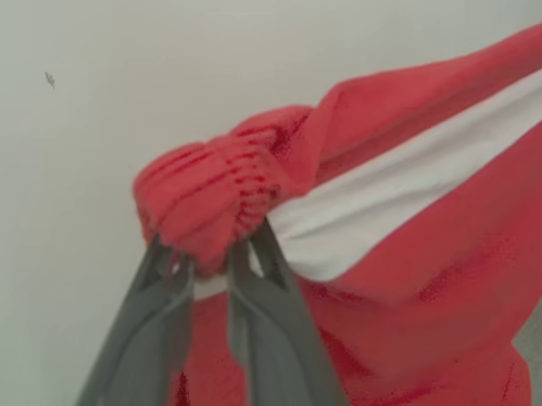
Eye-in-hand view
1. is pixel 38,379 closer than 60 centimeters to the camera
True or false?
True
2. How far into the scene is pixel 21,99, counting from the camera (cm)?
Estimated at 25 centimeters.
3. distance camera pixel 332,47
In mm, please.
Roughly 365 millimeters from the viewpoint.
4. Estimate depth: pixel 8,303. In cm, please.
The camera is 31 centimeters from pixel 8,303.
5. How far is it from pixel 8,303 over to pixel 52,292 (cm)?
I'd say 3 centimeters.
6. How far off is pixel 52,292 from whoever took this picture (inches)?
It's 13 inches away.
